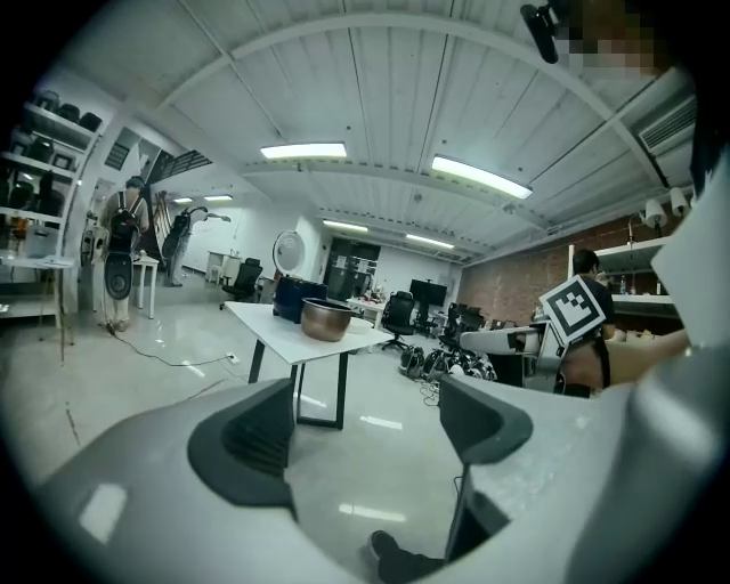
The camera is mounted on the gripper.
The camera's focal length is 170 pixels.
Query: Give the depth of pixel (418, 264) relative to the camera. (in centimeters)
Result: 486.0 centimeters
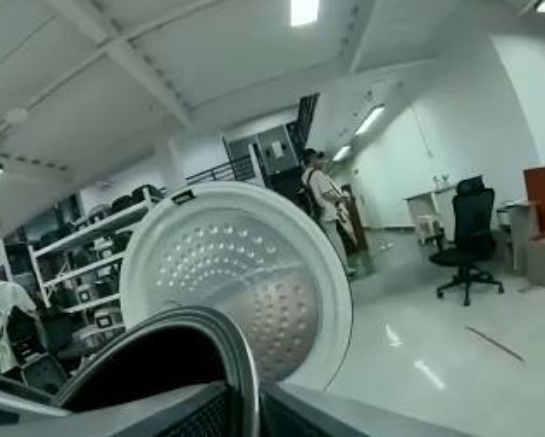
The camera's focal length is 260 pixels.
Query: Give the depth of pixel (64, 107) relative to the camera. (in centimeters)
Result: 200.5 centimeters
